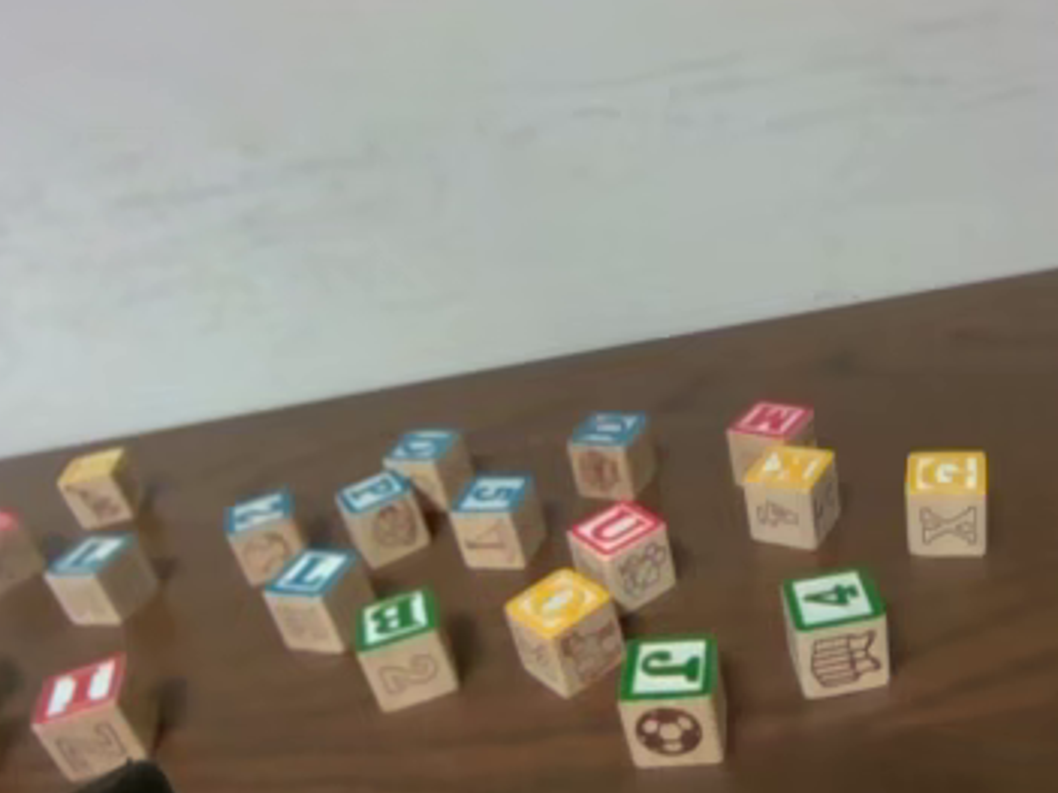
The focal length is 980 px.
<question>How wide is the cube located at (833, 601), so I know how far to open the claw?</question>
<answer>32 millimetres.</answer>
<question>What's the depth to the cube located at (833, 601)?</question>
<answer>331 millimetres.</answer>
